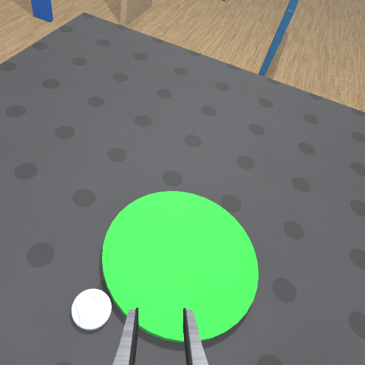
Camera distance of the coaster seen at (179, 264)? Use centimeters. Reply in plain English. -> From the viewpoint of this photo, the coaster seen at (179, 264) is 16 centimetres away.
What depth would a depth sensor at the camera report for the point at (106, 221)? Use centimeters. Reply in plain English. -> The point at (106, 221) lies at roughly 18 centimetres from the camera.
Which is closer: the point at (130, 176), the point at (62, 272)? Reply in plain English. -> Between the point at (130, 176) and the point at (62, 272), the one more in the foreground is the point at (62, 272).
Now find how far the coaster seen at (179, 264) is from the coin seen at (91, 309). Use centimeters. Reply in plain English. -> Straight-line distance, the coin seen at (91, 309) to the coaster seen at (179, 264): 5 centimetres.
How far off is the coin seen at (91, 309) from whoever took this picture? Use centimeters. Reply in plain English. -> The coin seen at (91, 309) has a depth from the camera of 14 centimetres.
